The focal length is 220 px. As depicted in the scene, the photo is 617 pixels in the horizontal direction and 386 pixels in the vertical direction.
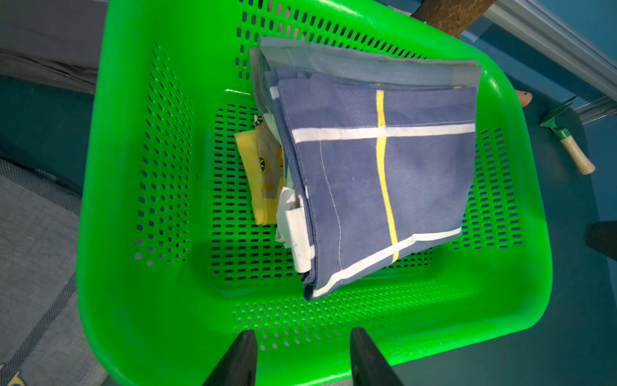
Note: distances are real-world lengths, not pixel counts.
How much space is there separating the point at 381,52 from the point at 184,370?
0.836ft

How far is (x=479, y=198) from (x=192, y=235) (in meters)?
0.311

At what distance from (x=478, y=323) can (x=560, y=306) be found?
34.5 cm

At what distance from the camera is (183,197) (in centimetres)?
17.4

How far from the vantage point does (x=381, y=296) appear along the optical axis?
0.696 feet

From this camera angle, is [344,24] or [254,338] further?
[344,24]

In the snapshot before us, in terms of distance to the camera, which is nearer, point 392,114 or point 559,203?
point 392,114

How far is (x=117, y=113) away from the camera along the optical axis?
0.108 m

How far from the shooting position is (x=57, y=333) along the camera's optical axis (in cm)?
14.8

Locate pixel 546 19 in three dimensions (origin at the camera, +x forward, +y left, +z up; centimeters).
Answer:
(33.3, -37.1, 25.8)

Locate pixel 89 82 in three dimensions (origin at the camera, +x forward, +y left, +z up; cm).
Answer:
(17.0, 17.2, 8.6)

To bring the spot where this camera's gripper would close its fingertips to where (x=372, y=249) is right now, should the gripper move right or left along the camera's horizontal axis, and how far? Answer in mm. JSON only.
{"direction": "right", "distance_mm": 58}

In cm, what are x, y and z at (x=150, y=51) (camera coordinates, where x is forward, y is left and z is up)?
(12.7, 9.2, 8.1)

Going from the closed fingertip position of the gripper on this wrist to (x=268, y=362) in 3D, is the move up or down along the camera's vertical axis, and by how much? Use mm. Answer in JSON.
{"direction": "down", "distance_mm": 40}

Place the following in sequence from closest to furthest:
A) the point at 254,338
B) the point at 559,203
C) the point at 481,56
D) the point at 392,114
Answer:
the point at 254,338, the point at 392,114, the point at 481,56, the point at 559,203

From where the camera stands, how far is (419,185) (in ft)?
0.671

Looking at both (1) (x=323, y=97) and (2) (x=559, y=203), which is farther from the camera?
(2) (x=559, y=203)

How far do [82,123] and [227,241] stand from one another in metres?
0.146

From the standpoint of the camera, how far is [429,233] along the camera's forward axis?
217 millimetres

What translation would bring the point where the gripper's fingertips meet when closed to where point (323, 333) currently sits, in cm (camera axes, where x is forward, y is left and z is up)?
(5.9, -1.2, -4.0)

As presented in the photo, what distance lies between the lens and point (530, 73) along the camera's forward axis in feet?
1.378

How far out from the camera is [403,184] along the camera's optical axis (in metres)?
0.199

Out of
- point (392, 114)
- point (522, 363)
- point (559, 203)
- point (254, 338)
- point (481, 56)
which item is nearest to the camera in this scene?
point (254, 338)

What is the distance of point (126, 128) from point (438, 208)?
251 mm

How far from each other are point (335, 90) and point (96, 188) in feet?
0.500

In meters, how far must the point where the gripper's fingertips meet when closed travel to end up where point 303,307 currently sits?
0.099

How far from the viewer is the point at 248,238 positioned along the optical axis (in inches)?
8.04
